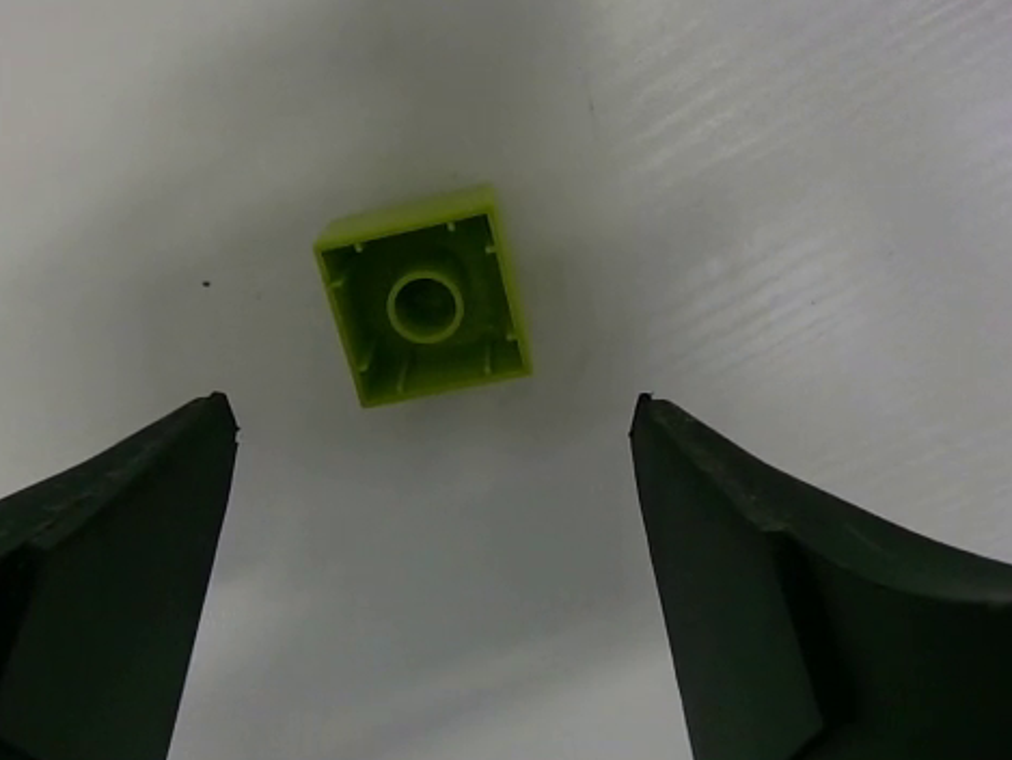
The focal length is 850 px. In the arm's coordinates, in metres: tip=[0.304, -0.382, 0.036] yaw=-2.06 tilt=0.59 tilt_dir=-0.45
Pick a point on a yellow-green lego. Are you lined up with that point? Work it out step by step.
Yellow-green lego: at (421, 305)
Spot straight below the gripper: (431, 404)
Gap right in the picture ≈ -0.002 m
Gap up in the picture ≈ 0.016 m
Picture right, in the arm's axes = (cos(yaw), sin(yaw)) = (cos(-2.06), sin(-2.06)) = (-0.470, -0.883)
Picture up, in the arm's axes = (-sin(yaw), cos(yaw)) = (0.883, -0.470)
Move = gap right × picture right + gap up × picture up = -0.002 × (-0.470, -0.883) + 0.016 × (0.883, -0.470) = (0.015, -0.006) m
Target = tip + move = (0.304, -0.382) + (0.015, -0.006) = (0.319, -0.388) m
Distance to move = √(0.015² + (-0.006)²) = 0.016 m
Lined up (within 0.02 m)? 0.016 < 0.02, so yes
